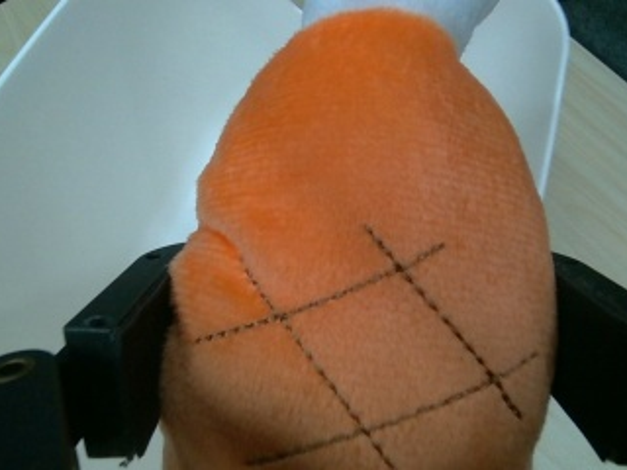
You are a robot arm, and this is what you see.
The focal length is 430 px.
Q1. Point column 175, row 171 closer than point column 271, row 265?
A1. No.

Q2. Work out how far the orange plush toy near column 367, row 284 is from the camera's viewpoint. Answer in centimeters.
A2. ~5.8 centimetres.

Q3. So how far away from us is point column 267, row 234 in this picture? Answer in centimeters.
A3. ~6.1 centimetres.

Q4. Is the distance from the camera to point column 449, row 416 smaller than the distance from the camera to point column 114, row 210?
A4. Yes.

